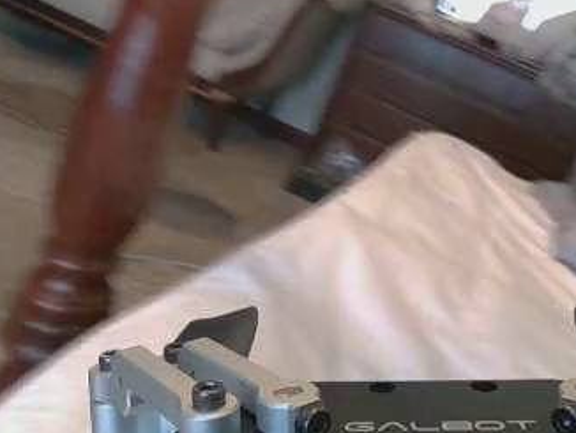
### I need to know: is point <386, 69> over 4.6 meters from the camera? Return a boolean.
false

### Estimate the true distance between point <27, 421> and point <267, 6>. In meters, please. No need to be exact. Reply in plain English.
Looks like 2.8 meters.

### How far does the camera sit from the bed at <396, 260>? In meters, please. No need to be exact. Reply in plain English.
About 0.7 meters.

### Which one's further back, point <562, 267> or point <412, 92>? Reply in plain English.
Probably point <412, 92>.

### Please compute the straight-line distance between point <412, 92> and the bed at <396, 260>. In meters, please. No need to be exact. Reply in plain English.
Close to 2.4 meters.

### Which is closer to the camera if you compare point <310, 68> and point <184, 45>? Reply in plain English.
The closer one is point <184, 45>.

